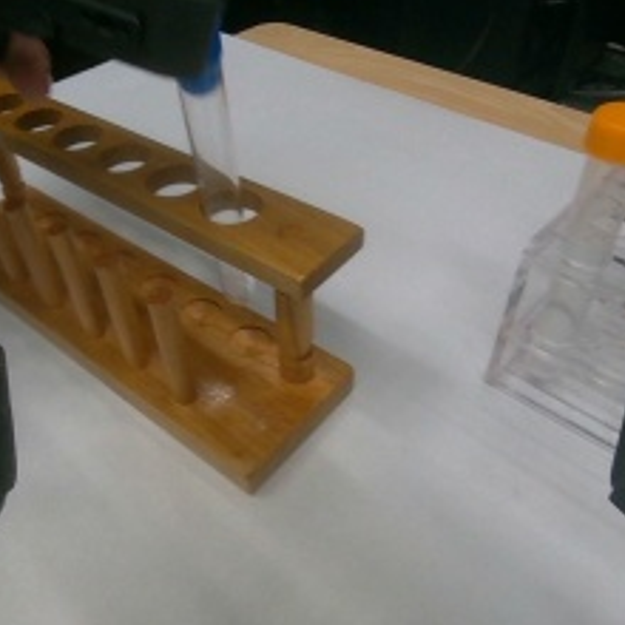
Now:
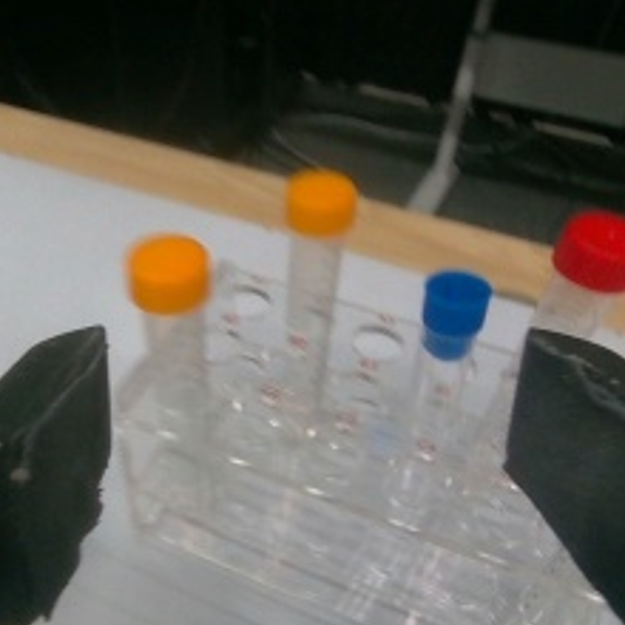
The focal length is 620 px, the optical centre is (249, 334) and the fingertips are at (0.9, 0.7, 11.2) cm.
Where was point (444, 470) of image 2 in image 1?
out of view
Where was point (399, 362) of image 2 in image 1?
out of view
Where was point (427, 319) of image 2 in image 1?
out of view
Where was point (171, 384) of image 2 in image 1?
[582, 236]
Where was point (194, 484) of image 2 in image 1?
[563, 341]
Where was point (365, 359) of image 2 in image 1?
out of view
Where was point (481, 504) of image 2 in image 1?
out of view
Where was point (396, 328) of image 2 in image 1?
out of view
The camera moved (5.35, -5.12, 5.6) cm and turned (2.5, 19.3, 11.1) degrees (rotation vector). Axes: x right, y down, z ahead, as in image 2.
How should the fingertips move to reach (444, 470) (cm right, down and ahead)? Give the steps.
In image 1: out of view, so can't triangulate
Estimated depth ≈ 17.3 cm
Right of the camera = (x − centre x) × depth ÷ focal length = (444 − 249) × 17.3 ÷ 620 = 5.4 cm
Down from the camera = (y − centre y) × depth ÷ focal length = (470 − 334) × 17.3 ÷ 620 = 3.8 cm
From the fingertips = (right, down, depth) − fingertips = (5.4, 3.8, 17.3) − (0.9, 0.7, 11.2) = (4.5, 3.1, 6.1) cm
Would the fingertips close on that exact spot? no
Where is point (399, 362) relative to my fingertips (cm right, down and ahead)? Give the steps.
In image 1: out of view, so can't triangulate
Estimated depth ≈ 20.2 cm
Right of the camera = (x − centre x) × depth ÷ focal length = (399 − 249) × 20.2 ÷ 620 = 4.9 cm
Down from the camera = (y − centre y) × depth ÷ focal length = (362 − 334) × 20.2 ÷ 620 = 0.9 cm
From the fingertips = (right, down, depth) − fingertips = (4.9, 0.9, 20.2) − (0.9, 0.7, 11.2) = (4.0, 0.2, 9.0) cm
Would the fingertips close on that exact spot? no
